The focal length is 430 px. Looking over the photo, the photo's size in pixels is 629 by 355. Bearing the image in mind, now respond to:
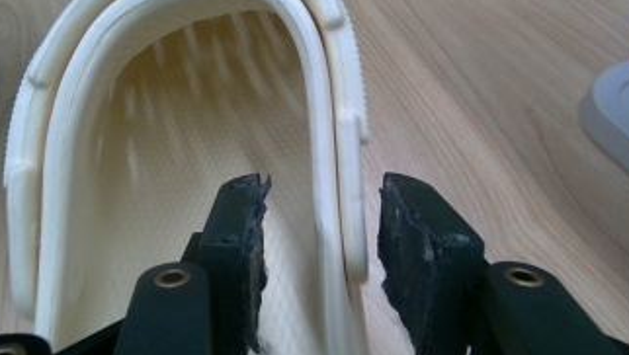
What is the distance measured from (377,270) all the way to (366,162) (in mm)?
49

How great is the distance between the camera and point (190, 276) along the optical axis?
0.067 meters

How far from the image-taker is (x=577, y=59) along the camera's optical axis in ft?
0.676

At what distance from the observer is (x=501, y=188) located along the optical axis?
17.3cm

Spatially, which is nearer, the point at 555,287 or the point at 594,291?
the point at 555,287

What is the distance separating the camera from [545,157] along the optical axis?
0.179 metres

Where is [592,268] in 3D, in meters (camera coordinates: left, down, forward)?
(-0.097, 0.032, 0.154)

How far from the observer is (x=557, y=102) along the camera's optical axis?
19.4 centimetres

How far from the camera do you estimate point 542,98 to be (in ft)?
0.640

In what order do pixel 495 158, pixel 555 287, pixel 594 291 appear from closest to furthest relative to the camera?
pixel 555 287
pixel 594 291
pixel 495 158

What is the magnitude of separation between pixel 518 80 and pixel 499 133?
0.109 ft

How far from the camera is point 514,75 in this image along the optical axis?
0.668ft

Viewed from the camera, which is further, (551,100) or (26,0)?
(26,0)

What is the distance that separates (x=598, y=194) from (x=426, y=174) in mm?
64

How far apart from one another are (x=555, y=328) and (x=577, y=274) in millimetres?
111

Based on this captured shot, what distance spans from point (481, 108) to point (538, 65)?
0.127ft

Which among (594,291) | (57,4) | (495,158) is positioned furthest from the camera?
(57,4)

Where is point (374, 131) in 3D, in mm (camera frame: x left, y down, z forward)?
(-26, -20, 192)

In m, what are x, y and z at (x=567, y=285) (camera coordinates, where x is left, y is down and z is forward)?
(-0.087, 0.038, 0.151)

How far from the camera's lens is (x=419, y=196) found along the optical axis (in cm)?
8.9

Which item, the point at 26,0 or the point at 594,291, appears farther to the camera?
the point at 26,0

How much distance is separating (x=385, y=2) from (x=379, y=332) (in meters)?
0.177

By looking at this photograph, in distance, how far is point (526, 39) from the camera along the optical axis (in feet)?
0.706
